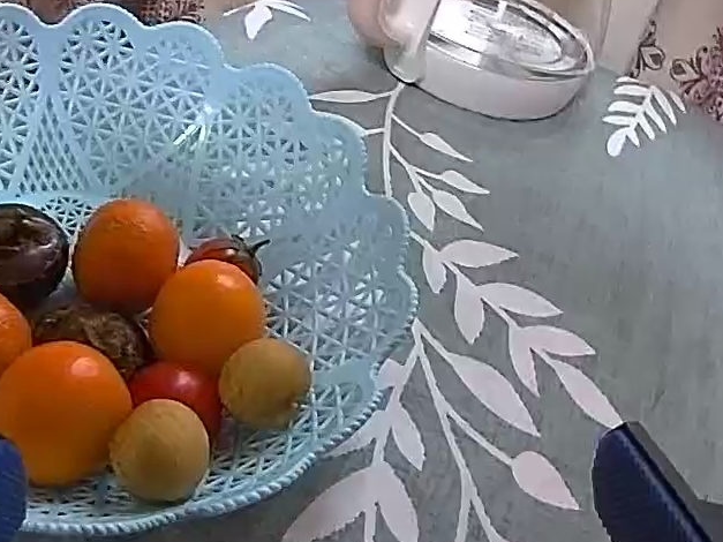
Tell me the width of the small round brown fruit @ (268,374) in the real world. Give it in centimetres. Roughly 2.5 cm.
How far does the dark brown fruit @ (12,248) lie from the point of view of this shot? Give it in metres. Roughly 0.221 m.
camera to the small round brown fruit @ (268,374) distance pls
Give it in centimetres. Roughly 19.9 cm.
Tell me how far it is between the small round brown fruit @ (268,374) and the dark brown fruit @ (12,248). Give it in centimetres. Roughly 9.6 cm.
